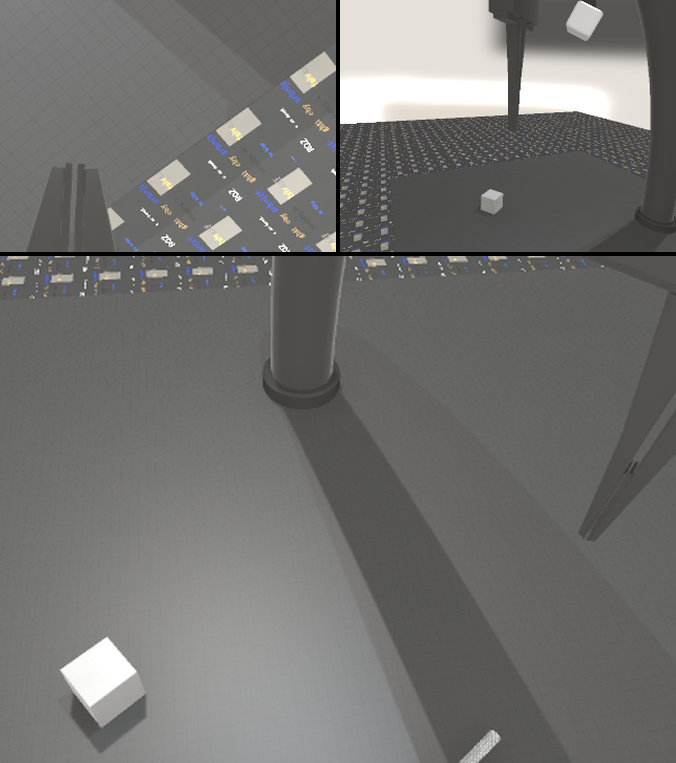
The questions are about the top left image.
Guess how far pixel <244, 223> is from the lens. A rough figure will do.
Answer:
Approximately 1.37 metres
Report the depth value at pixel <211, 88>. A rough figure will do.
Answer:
Approximately 0.42 metres
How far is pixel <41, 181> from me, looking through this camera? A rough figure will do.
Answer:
Approximately 0.44 metres
